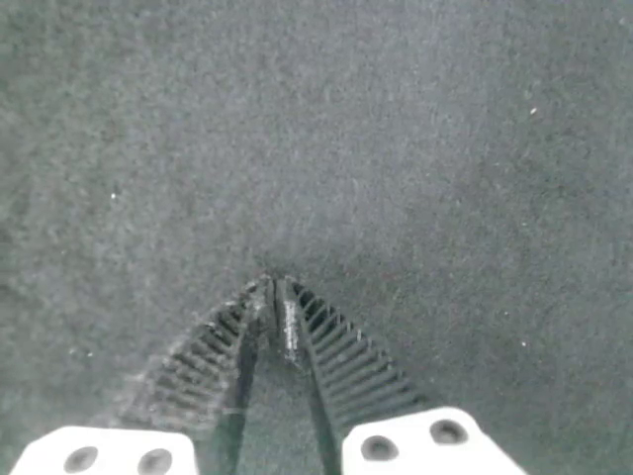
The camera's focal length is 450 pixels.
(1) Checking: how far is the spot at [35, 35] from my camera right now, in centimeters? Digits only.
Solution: 11.1
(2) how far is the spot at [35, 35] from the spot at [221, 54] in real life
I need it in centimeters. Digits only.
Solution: 4.5
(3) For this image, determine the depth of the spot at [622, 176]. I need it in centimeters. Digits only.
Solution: 13.5
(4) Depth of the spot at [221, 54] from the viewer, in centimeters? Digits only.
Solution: 11.7
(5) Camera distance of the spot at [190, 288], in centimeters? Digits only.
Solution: 12.1
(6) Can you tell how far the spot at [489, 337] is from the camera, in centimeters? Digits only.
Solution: 13.4
